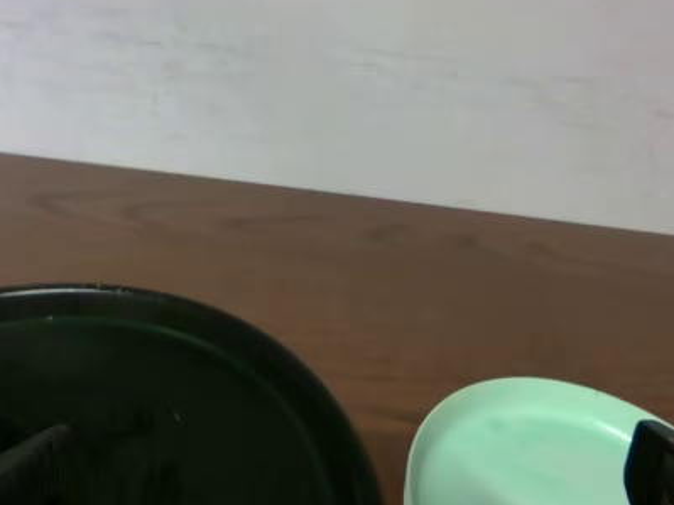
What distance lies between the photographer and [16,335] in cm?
35.8

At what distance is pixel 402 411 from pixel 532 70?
37.2 centimetres

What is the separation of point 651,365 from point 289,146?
15.61 inches

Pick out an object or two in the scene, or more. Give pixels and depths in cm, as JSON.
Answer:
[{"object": "plates", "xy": [536, 465], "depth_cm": 29.7}]

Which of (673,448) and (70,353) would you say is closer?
(673,448)

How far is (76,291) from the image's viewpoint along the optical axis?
1.236 feet

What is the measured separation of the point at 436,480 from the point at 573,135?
0.416m

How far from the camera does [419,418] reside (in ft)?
1.088

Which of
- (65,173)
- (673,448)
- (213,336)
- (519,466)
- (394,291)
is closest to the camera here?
(673,448)

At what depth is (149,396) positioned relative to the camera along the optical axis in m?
0.327

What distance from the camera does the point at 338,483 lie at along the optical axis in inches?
10.94

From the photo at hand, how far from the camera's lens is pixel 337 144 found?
0.588 meters

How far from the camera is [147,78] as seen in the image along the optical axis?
572 millimetres

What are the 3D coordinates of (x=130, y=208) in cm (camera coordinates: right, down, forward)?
(-20.1, -4.3, 54.0)

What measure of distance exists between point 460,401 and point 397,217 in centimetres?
29.8

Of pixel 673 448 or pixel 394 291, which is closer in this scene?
pixel 673 448

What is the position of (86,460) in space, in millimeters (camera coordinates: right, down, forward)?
(-131, 109, 284)

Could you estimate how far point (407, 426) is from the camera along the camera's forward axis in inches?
12.81
